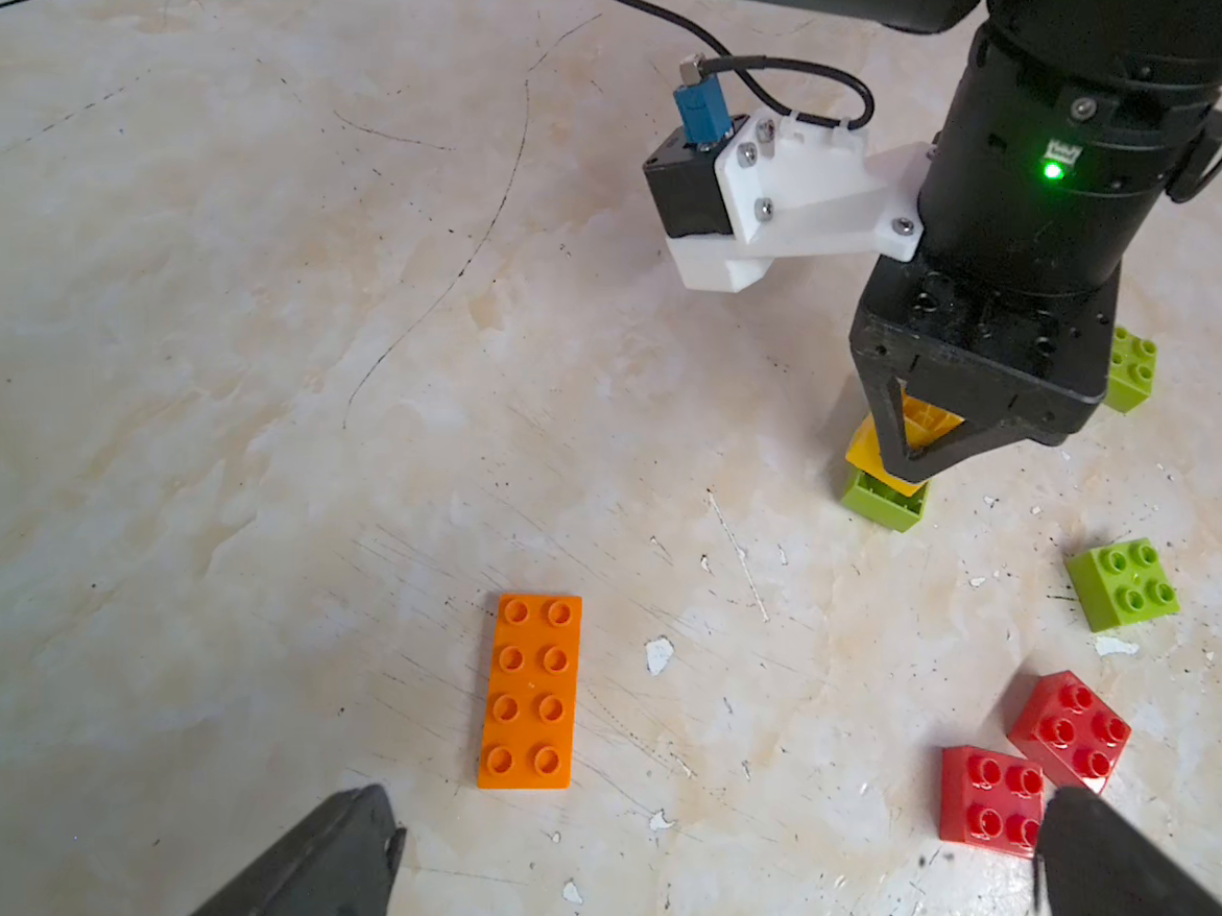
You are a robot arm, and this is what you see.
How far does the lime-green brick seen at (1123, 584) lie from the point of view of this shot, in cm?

30.5cm

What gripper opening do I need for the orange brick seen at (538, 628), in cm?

3.1cm

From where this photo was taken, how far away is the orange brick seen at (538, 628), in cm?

26.5cm

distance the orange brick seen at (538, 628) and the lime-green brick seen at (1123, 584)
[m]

0.248m

